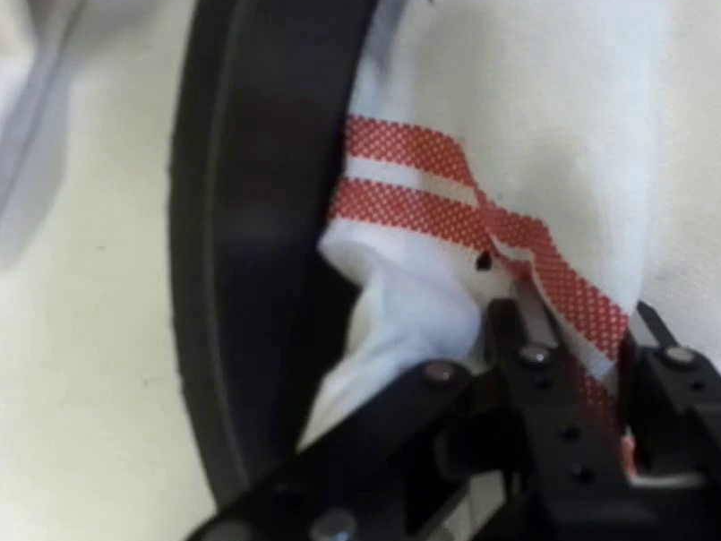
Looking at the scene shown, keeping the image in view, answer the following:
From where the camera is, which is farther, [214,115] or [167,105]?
[167,105]

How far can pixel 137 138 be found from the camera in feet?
0.522

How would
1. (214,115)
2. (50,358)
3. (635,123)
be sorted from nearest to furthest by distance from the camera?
(214,115), (635,123), (50,358)

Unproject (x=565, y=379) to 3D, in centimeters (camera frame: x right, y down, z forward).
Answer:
(3.8, 2.0, 11.8)

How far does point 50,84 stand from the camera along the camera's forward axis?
6.09 inches

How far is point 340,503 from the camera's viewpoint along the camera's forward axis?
9.3 cm

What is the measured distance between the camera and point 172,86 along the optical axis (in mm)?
156

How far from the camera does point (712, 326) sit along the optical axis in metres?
0.148

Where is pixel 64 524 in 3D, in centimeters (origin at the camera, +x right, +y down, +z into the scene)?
(-7.7, 6.7, 18.8)

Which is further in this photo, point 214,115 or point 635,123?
point 635,123

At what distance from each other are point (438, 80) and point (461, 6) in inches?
0.66

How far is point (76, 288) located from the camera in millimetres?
169

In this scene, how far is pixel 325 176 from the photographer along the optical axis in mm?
154

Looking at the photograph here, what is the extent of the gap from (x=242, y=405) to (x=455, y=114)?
0.256 ft

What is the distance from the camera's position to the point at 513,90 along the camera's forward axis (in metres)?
0.140

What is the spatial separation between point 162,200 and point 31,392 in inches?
2.34

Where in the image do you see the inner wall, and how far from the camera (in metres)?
(273,137), 0.129 metres

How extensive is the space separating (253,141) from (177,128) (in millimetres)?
15
